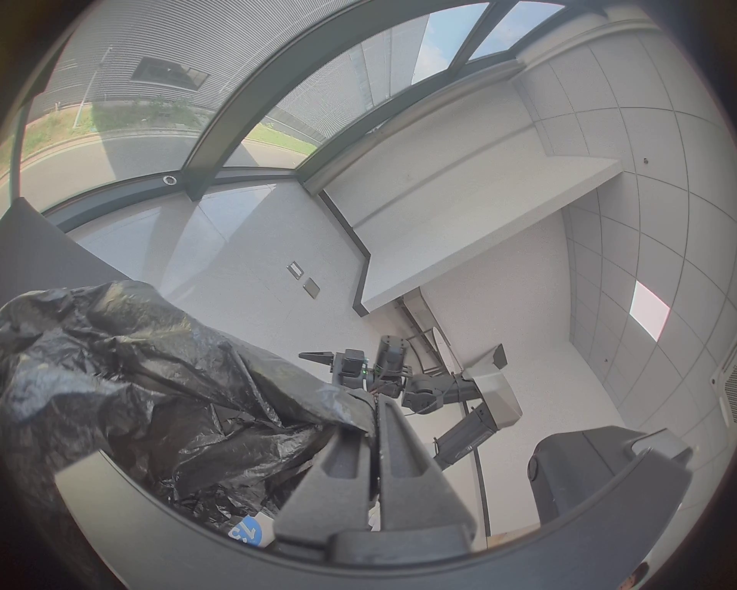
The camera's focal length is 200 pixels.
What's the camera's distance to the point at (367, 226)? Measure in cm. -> 255.0 centimeters
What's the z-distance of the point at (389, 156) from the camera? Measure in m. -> 2.064 meters
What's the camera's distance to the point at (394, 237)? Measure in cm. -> 258.7 centimeters
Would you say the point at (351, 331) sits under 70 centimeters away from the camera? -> No
